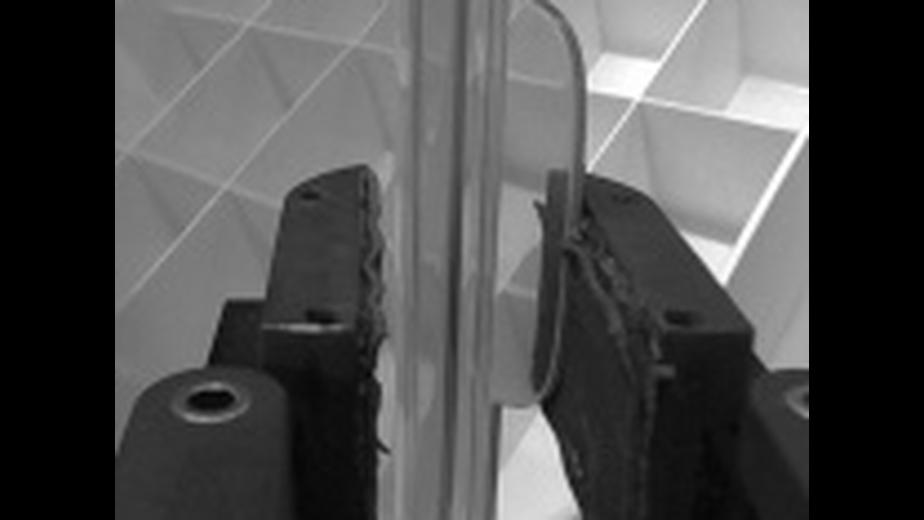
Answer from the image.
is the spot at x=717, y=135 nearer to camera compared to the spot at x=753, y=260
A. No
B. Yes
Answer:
A.
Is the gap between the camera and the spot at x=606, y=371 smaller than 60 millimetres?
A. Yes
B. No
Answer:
B.
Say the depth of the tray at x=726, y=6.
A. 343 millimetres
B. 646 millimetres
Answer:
A.
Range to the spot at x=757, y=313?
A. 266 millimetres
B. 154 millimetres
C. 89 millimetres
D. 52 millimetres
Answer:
A.
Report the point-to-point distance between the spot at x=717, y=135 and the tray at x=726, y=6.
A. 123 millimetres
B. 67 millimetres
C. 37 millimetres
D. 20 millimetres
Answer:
B.
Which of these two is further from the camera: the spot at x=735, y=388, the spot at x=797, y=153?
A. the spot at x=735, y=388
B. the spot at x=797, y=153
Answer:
B.
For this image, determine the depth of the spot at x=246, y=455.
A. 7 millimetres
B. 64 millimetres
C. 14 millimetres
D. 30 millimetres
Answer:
B.
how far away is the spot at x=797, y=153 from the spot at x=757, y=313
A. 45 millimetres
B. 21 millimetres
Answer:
A.
